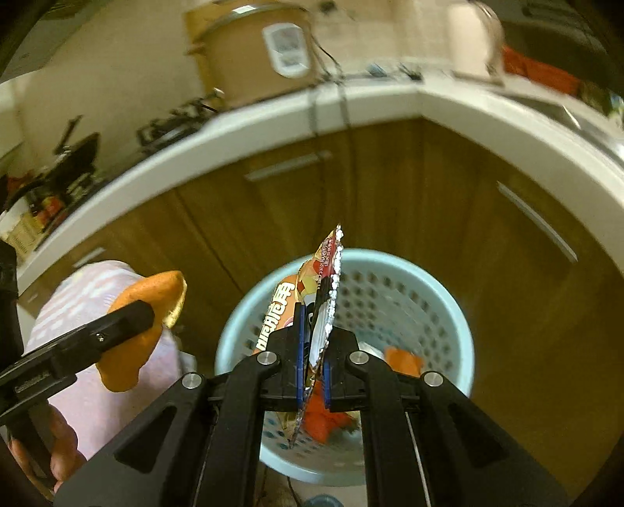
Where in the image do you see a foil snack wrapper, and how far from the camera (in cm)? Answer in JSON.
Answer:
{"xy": [322, 296], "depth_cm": 8.7}

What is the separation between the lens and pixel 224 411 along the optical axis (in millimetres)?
51

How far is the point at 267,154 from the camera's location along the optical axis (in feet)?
1.142

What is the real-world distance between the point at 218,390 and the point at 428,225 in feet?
1.729

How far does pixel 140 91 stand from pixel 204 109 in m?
0.429

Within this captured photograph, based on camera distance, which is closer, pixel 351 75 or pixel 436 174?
pixel 436 174

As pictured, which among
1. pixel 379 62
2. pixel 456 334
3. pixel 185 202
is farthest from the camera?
pixel 379 62

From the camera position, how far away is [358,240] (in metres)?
0.519

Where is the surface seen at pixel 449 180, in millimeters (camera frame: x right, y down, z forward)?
(234, -126, 349)

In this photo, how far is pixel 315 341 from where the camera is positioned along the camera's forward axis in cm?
8.0

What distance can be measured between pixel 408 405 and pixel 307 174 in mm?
379

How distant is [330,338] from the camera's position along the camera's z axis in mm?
88

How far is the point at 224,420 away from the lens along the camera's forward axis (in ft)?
0.158

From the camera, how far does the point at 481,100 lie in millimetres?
221

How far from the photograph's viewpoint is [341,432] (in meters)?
0.276

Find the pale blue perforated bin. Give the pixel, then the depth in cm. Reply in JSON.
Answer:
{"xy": [441, 312], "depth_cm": 23.0}

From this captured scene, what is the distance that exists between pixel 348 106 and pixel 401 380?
1.164 ft

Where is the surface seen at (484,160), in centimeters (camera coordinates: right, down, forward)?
(23.1, -12.6, 24.2)

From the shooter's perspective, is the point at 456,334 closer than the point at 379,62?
Yes
